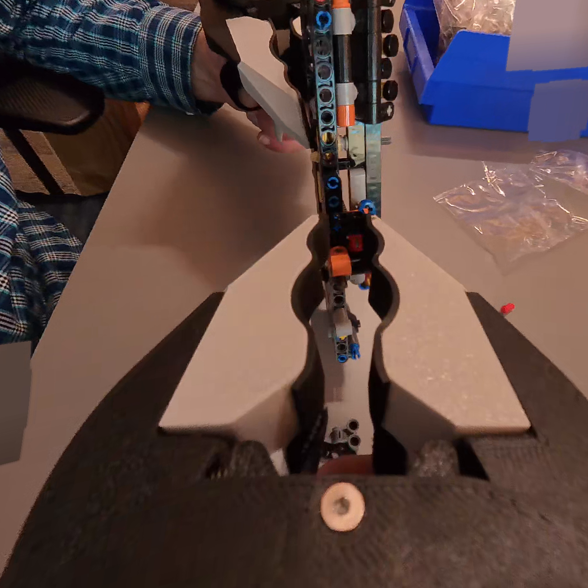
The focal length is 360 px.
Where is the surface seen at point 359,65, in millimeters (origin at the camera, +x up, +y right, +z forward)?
(81, 23, 118)

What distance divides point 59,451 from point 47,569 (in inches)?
7.57

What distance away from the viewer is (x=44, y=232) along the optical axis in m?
0.375

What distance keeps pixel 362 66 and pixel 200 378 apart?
0.368 ft

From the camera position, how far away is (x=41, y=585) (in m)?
0.055

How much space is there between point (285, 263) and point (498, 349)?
5.9cm

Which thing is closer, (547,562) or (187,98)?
(547,562)

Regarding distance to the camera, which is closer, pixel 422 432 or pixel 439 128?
pixel 422 432

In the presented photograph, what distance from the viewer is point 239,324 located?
8.8 centimetres

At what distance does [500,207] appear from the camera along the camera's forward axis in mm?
306

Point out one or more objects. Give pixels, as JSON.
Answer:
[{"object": "blue bin", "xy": [570, 94]}]

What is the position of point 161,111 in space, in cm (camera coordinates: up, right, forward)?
(19.1, -13.3, 38.2)

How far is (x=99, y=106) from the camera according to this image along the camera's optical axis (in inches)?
14.88

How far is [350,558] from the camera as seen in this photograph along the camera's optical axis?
0.048 m

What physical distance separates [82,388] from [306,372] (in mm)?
206

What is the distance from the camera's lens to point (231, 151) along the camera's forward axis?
1.147 feet

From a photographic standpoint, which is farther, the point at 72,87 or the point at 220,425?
the point at 72,87

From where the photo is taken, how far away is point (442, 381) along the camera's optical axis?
0.229 feet
